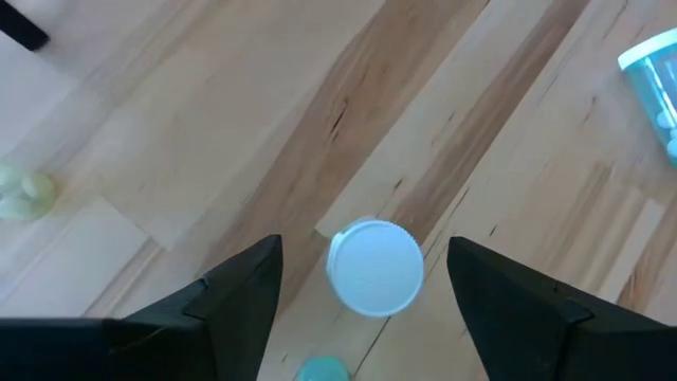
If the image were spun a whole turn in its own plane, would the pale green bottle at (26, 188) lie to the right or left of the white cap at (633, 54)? left
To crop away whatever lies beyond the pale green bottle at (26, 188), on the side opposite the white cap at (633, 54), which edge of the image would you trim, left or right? left
